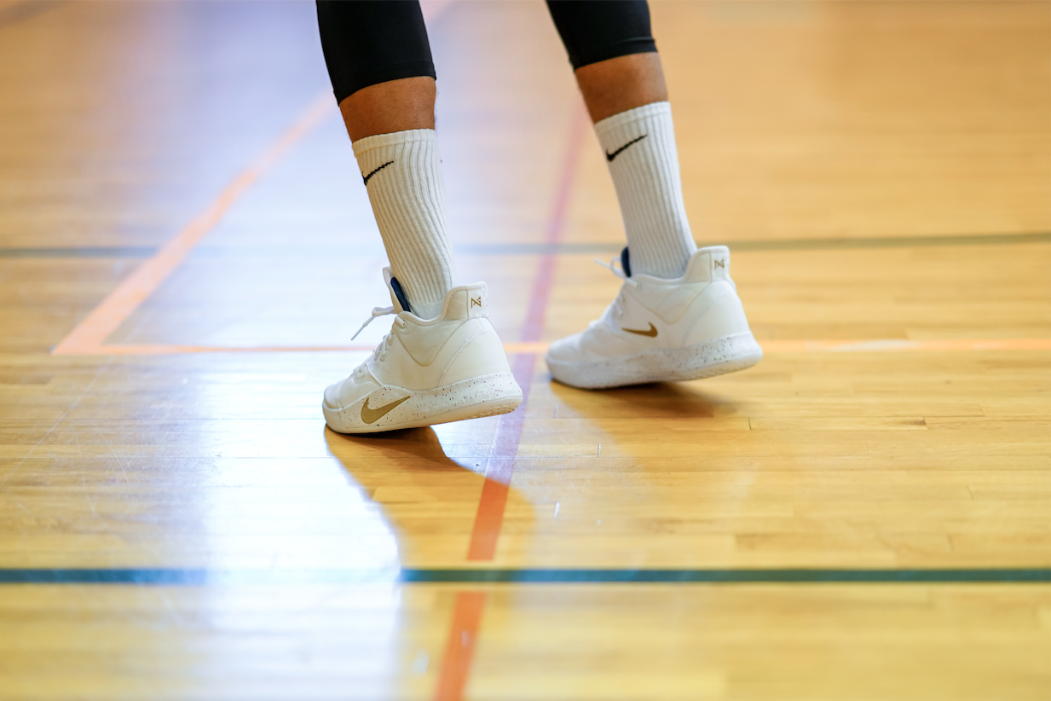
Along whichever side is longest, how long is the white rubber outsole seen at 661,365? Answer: Around 0.28 metres, longest side.
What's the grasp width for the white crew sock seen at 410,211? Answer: About 0.08 metres across.
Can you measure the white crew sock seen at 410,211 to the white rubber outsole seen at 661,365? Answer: The distance is about 0.40 metres.
